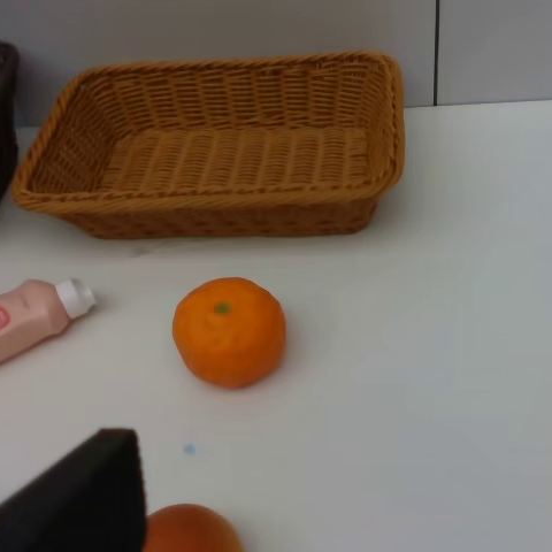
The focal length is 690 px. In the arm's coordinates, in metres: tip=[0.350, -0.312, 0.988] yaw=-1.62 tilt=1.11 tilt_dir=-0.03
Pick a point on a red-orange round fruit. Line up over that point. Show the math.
Red-orange round fruit: pixel (188, 528)
Spot straight below the gripper: below the picture
Error right in the picture ≈ -0.096 m
Error up in the picture ≈ 0.077 m
Picture right, in the arm's axes = (cos(yaw), sin(yaw)) = (cos(-1.62), sin(-1.62)) = (-0.049, -0.999)
Picture up, in the arm's axes = (-sin(yaw), cos(yaw)) = (0.999, -0.049)
Move = error right · picture right + error up · picture up = -0.096 · (-0.049, -0.999) + 0.077 · (0.999, -0.049) = (0.082, 0.092) m
New position = tip + move = (0.350, -0.312) + (0.082, 0.092) = (0.432, -0.220) m
Distance to move = √(0.082² + 0.092²) = 0.123 m
Lined up to begin with (within 0.02 m)? 0.123 ≥ 0.02, so no
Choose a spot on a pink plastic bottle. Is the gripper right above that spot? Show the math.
Pink plastic bottle: pixel (23, 323)
Spot straight below the gripper: below the picture
Error right in the picture ≈ -0.239 m
Error up in the picture ≈ 0.234 m
Picture right, in the arm's axes = (cos(yaw), sin(yaw)) = (cos(-1.62), sin(-1.62)) = (-0.049, -0.999)
Picture up, in the arm's axes = (-sin(yaw), cos(yaw)) = (0.999, -0.049)
Move = error right · picture right + error up · picture up = -0.239 · (-0.049, -0.999) + 0.234 · (0.999, -0.049) = (0.245, 0.227) m
New position = tip + move = (0.350, -0.312) + (0.245, 0.227) = (0.595, -0.085) m
Distance to move = √(0.245² + 0.227²) = 0.334 m
Lined up (within 0.02 m)? 0.334 ≥ 0.02, so no
